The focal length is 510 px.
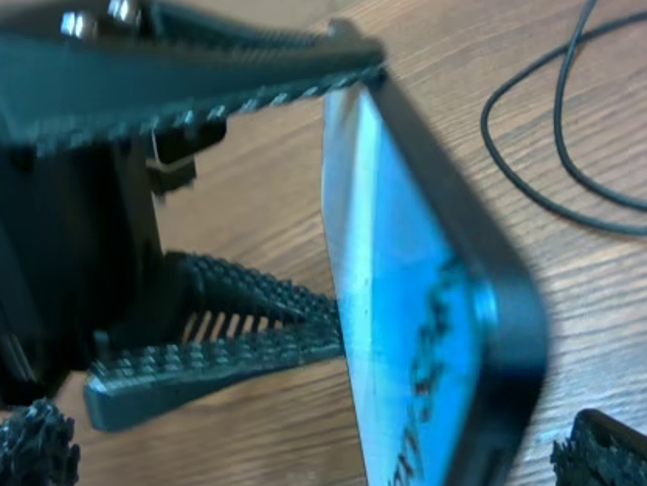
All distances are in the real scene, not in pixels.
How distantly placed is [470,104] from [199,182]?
23.7cm

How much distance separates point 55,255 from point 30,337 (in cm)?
2.1

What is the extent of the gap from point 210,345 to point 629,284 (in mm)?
219

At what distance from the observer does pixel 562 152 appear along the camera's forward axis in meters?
0.31

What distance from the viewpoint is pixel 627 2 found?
1.211 feet

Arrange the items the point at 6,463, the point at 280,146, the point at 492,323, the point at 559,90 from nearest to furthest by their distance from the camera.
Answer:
the point at 492,323
the point at 6,463
the point at 559,90
the point at 280,146

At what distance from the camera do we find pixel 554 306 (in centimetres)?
26.3

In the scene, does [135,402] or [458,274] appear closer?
[458,274]

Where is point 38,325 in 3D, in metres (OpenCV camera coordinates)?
(-0.068, 0.020, 0.120)

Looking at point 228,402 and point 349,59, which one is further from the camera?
point 228,402

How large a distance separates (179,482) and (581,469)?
0.26 meters

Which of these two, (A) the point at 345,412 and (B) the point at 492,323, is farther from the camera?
(A) the point at 345,412

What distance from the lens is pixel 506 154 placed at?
0.33 meters

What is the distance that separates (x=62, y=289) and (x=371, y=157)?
8.5cm

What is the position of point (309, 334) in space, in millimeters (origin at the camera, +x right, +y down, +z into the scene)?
(-4, 27, 150)

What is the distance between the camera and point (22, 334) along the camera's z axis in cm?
12.0

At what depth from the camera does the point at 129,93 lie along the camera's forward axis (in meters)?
0.10

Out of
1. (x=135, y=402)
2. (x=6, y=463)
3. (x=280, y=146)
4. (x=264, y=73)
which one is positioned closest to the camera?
(x=6, y=463)

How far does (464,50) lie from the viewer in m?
0.41

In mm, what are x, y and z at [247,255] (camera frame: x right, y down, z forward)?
(-56, 9, 372)

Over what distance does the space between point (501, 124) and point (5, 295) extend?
1.049 feet

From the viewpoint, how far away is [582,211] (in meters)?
0.29

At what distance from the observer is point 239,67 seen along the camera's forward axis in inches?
3.98
